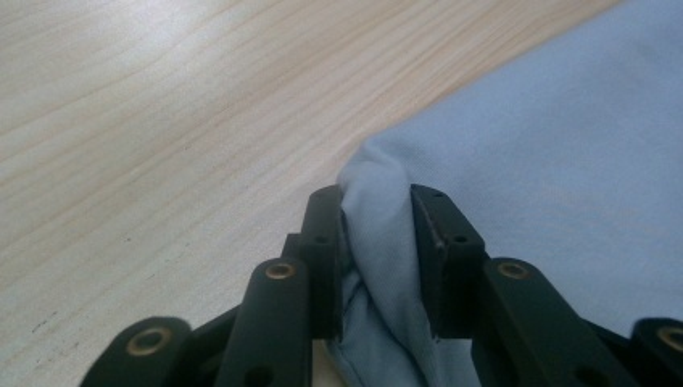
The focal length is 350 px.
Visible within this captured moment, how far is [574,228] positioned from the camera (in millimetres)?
113

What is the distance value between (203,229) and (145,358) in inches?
2.39

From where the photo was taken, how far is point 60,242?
10.3 centimetres

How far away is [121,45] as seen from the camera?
5.34 inches

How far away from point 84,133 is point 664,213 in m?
0.206

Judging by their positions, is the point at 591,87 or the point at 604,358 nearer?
the point at 604,358

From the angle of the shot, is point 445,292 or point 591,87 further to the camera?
point 591,87

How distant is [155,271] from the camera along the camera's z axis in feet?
0.338

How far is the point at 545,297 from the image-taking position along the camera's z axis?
63 millimetres

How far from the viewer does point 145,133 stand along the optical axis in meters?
0.121

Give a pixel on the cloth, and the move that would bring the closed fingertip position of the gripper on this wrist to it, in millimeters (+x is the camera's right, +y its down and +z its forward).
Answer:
(564, 162), offset (75, -20, 19)

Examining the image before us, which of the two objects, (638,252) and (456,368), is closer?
(456,368)

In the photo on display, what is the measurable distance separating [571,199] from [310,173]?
0.091m

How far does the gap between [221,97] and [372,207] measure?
75mm

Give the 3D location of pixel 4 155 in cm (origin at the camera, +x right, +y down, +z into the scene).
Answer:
(-10.9, -1.2, 11.2)

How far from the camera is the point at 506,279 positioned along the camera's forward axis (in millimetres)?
68

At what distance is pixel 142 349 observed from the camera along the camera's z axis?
54 mm

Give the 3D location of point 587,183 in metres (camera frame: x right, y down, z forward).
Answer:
(0.090, -0.004, 0.127)
